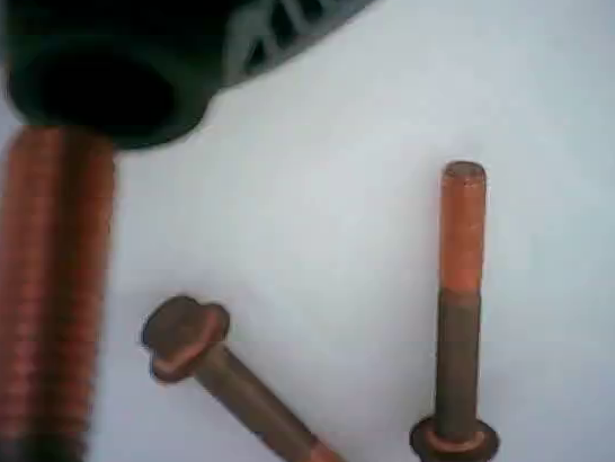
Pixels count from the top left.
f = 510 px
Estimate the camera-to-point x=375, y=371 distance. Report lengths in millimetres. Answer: 217 millimetres
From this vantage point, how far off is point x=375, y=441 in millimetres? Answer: 208 millimetres
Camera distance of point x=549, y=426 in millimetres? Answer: 212 millimetres
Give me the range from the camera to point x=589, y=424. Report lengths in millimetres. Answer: 212 millimetres
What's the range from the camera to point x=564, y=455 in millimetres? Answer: 209 millimetres
